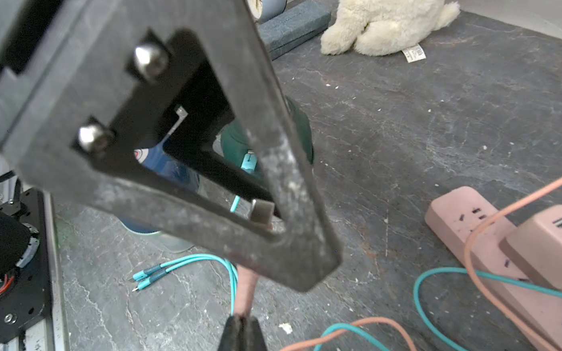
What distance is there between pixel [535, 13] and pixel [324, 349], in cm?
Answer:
Approximately 53.4 centimetres.
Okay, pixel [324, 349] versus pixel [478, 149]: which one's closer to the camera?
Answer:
Pixel [324, 349].
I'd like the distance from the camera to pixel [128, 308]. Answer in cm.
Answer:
Approximately 26.2 centimetres.
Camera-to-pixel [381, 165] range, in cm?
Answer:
Approximately 33.4 centimetres.
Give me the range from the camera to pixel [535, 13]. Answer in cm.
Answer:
Approximately 44.8 centimetres.
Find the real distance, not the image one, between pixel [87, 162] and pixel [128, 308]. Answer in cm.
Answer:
Approximately 26.8 centimetres.
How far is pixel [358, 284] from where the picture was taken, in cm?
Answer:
Approximately 26.1 centimetres.
